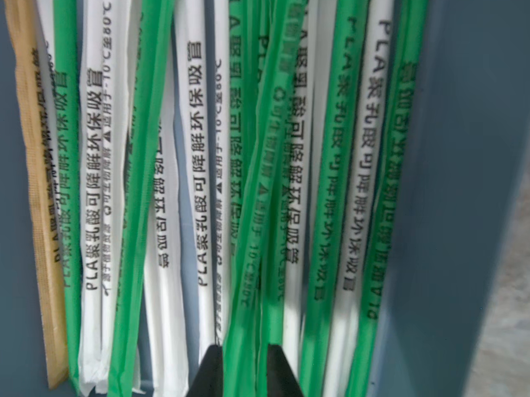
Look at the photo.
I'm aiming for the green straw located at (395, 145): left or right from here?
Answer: Right
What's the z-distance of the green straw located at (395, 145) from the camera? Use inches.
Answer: 3.9 inches
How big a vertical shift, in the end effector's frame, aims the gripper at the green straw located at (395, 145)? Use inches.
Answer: Up: 2.3 inches
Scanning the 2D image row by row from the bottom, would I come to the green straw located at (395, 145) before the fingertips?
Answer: No
